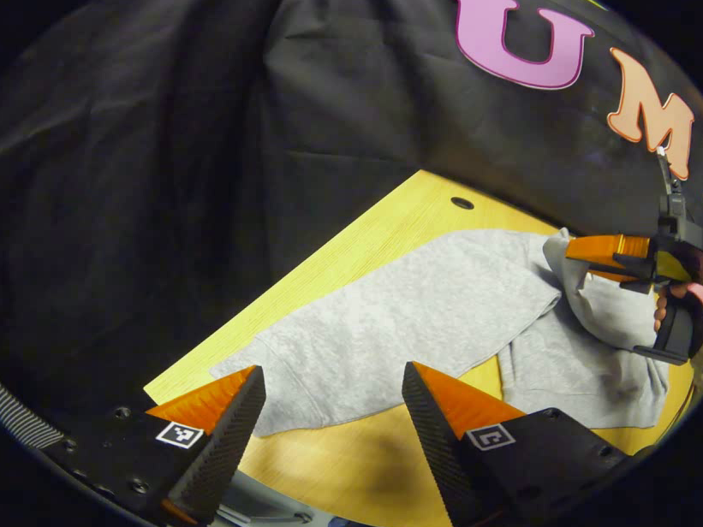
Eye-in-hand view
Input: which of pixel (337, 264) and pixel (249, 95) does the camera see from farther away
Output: pixel (249, 95)
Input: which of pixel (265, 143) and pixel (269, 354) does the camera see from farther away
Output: pixel (265, 143)
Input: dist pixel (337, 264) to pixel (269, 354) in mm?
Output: 160
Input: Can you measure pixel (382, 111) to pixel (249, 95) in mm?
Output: 303
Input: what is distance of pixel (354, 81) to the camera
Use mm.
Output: 493
